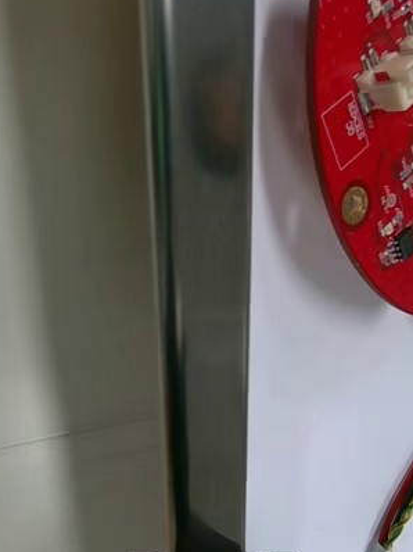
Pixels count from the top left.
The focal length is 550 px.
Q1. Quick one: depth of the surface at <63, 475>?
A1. Roughly 12.6 cm from the viewpoint.

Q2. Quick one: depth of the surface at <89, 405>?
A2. Roughly 12.2 cm from the viewpoint.

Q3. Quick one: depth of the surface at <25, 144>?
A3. Roughly 10.0 cm from the viewpoint.

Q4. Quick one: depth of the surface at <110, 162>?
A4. Roughly 10.6 cm from the viewpoint.

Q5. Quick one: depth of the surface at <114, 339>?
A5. Roughly 11.8 cm from the viewpoint.

